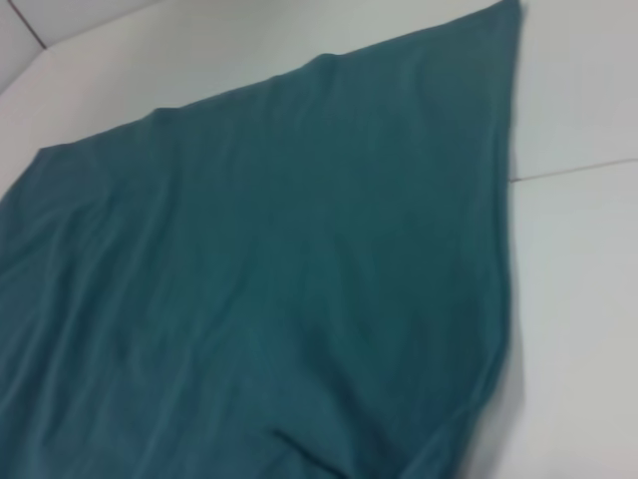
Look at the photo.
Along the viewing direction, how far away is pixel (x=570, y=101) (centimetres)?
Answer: 37.5 cm
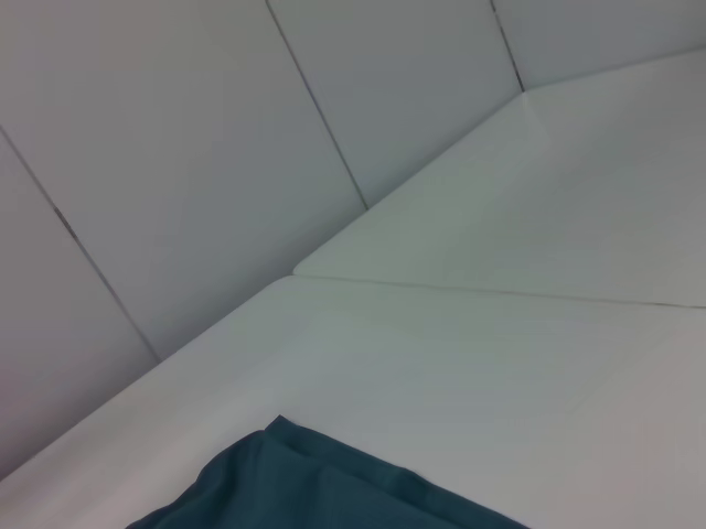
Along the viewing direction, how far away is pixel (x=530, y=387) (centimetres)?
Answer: 48.1 cm
